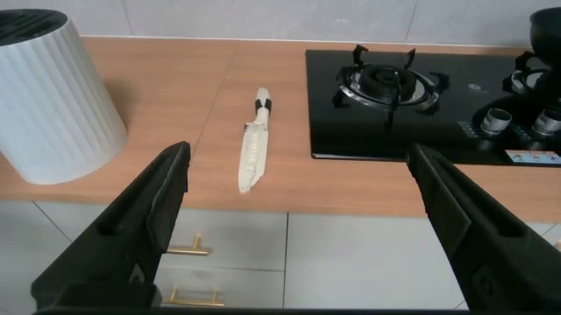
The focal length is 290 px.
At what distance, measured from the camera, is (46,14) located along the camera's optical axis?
373 millimetres

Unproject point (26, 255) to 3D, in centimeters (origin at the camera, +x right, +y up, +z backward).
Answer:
(-54.5, -21.5, -61.6)

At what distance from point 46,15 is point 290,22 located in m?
0.61

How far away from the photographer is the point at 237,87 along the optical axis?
618 mm

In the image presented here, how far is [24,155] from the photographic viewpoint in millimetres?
382

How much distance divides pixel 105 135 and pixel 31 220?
0.761 ft

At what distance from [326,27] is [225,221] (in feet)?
2.15

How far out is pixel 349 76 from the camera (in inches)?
25.27

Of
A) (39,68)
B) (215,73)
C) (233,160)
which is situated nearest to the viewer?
(39,68)

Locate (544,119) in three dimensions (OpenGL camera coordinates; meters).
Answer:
(0.478, 0.066, -0.508)

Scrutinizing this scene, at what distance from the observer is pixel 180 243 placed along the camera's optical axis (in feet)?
1.78

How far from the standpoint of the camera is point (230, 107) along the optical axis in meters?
0.56

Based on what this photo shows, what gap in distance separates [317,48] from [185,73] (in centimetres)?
35.3

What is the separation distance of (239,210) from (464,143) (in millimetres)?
401

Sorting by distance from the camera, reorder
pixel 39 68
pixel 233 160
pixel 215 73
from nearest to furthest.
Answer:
pixel 39 68 → pixel 233 160 → pixel 215 73

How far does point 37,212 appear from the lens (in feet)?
1.56

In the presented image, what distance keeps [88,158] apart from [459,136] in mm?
615

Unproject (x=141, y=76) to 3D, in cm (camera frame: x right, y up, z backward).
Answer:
(-31.1, 18.2, -64.8)

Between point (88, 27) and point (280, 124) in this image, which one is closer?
point (280, 124)

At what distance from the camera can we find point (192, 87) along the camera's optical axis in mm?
616

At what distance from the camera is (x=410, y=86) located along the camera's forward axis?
1.966 ft

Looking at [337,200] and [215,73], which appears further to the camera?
[215,73]
